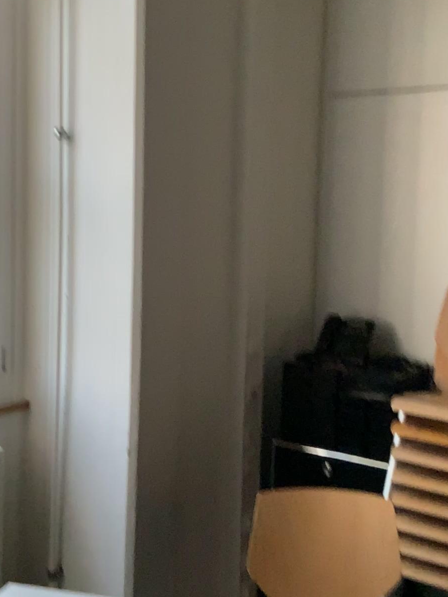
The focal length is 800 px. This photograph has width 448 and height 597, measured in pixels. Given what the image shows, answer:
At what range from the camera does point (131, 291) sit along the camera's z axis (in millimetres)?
2658

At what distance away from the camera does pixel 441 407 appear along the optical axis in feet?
9.35

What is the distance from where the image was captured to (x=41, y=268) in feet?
9.55

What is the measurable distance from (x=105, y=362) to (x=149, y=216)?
53 centimetres

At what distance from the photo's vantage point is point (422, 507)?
2616 mm

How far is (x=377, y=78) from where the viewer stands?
325cm

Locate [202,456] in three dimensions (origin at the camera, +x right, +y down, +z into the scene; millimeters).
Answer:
(-80, 590, 3034)

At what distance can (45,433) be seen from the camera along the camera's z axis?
9.76 ft

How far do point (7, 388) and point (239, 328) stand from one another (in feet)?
2.91

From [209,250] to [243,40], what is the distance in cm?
82

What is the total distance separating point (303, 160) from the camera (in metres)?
3.38

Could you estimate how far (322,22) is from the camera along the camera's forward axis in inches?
133

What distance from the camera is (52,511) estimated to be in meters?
3.02

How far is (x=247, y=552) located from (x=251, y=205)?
134 cm

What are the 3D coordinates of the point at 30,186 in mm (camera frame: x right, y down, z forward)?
(-687, -399, 2867)

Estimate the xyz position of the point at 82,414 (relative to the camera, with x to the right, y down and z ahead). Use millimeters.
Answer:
(-493, 406, 2853)

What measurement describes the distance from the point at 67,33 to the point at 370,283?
1.55 m
